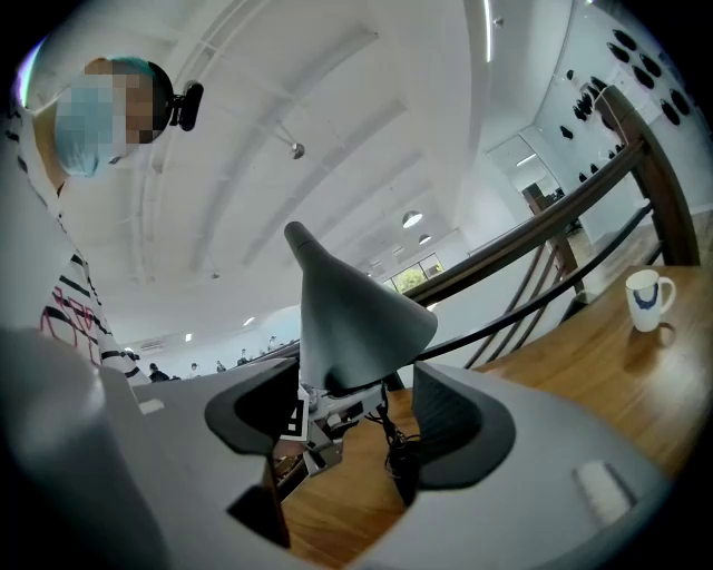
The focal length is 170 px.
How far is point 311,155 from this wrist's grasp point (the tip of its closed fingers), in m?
3.720

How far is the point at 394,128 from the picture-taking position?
2.773 meters

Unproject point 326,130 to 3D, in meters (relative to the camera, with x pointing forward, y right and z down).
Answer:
(2.391, -0.436, -2.688)

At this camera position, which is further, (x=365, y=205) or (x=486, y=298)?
(x=365, y=205)

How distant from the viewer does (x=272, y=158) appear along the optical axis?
2447 millimetres

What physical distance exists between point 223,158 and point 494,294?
14.201 feet

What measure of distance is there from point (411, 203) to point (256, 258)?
217.77 inches

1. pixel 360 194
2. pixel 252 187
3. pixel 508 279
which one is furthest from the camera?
pixel 360 194

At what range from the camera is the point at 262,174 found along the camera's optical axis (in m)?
2.627

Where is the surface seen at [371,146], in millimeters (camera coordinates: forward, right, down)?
(3071, 435, -2939)

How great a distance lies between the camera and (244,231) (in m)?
3.667

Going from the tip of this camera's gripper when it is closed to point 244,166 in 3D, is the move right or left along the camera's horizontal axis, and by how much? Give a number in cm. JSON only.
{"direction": "left", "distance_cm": 184.3}

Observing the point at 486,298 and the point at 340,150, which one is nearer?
the point at 486,298

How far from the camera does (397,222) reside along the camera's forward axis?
6130mm

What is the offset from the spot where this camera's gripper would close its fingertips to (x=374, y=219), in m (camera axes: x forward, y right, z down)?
(5.535, 0.820, -2.205)

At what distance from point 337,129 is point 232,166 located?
1953 millimetres

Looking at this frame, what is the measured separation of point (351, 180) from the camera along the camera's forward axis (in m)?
3.830

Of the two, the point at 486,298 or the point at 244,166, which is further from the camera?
the point at 244,166

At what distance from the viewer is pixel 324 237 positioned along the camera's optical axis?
551.1 cm

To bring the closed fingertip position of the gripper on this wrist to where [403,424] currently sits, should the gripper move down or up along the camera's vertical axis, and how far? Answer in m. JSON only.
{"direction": "down", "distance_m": 0.361}

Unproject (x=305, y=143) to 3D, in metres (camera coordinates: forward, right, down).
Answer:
(2.459, -0.817, -2.481)

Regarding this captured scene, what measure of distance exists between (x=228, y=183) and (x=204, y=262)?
100.47 inches

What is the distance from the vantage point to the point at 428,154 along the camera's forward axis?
11.436 ft

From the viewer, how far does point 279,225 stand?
413.7cm

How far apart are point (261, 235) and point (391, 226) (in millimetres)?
4624

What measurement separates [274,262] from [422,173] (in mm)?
5537

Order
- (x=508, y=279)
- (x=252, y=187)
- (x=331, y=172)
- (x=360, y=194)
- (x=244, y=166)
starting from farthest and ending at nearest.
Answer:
(x=360, y=194)
(x=331, y=172)
(x=252, y=187)
(x=244, y=166)
(x=508, y=279)
